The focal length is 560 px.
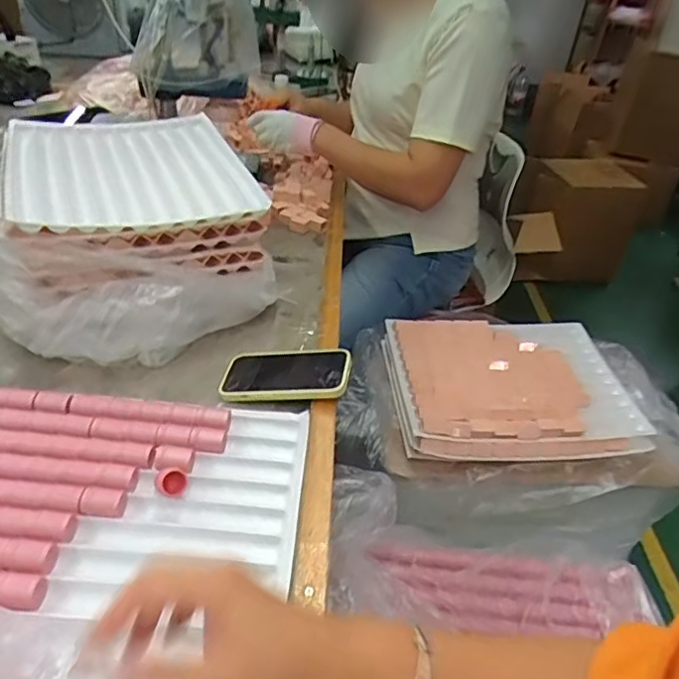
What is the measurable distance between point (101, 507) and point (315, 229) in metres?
0.661

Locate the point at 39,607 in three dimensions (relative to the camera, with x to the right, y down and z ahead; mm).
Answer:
(-233, 207, 434)

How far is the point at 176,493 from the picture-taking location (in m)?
0.524

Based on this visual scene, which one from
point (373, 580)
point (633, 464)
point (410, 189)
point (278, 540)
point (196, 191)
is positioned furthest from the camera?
point (410, 189)

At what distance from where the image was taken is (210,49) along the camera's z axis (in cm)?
106.6

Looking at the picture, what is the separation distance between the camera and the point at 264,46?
1969mm

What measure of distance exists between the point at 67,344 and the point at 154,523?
26.1cm

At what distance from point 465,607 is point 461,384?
355 mm

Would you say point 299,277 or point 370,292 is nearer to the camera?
point 299,277

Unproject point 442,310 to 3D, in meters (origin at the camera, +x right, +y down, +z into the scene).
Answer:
(0.232, -0.066, 1.272)

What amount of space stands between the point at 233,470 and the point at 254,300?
0.277m

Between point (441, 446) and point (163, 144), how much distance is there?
64.5cm

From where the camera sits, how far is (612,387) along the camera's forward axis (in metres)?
0.990

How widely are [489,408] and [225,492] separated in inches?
19.77

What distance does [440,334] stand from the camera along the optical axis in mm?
1062

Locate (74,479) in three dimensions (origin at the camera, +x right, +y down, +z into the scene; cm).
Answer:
(-24.6, 13.1, 52.2)

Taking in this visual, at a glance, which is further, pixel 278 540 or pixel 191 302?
pixel 191 302

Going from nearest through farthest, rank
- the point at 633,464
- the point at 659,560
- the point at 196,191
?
the point at 196,191, the point at 633,464, the point at 659,560

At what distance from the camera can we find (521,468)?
2.849 ft

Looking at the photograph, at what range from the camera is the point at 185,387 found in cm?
67.0

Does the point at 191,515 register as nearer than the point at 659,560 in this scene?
Yes

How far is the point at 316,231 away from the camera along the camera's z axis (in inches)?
40.65

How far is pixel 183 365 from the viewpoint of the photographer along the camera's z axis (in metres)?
0.696
